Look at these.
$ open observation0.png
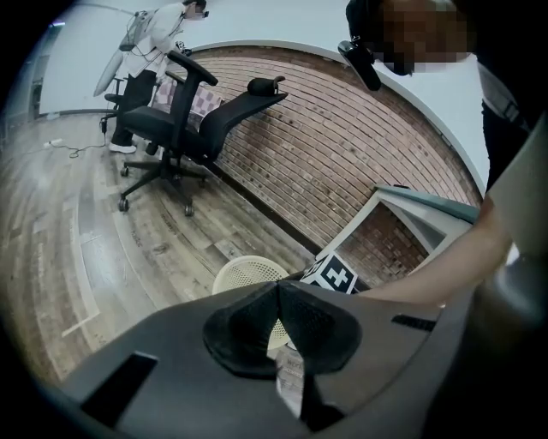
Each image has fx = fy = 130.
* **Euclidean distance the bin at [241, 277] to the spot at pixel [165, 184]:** 0.91 m.
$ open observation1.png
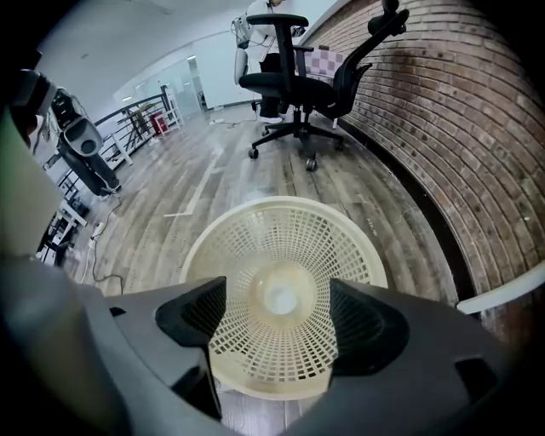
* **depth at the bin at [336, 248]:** 0.20 m.
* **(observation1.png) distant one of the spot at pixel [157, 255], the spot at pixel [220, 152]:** The spot at pixel [220, 152].
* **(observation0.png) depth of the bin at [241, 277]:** 0.41 m.
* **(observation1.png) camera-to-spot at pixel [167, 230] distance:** 0.51 m.
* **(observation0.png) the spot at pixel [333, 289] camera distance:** 0.16 m.
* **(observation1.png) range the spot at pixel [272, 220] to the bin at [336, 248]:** 0.12 m.
